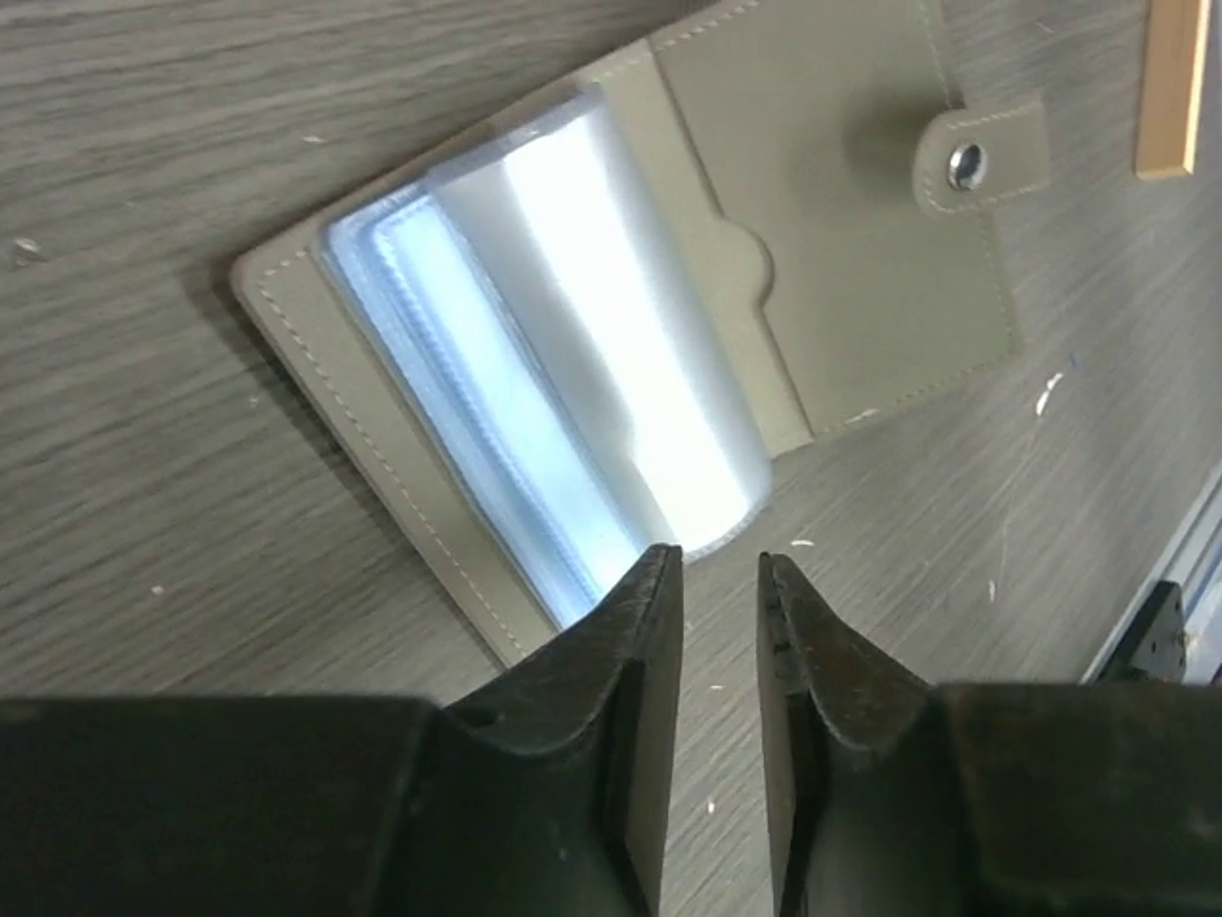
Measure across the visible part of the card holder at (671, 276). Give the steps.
Real size ≈ 13.7 cm
Edge pixels: (359, 469), (986, 111)
Size in pixels = √((986 - 359)² + (469 - 111)²) = 722 px
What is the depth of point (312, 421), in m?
0.142
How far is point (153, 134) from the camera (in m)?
0.123
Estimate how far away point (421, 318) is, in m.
0.142
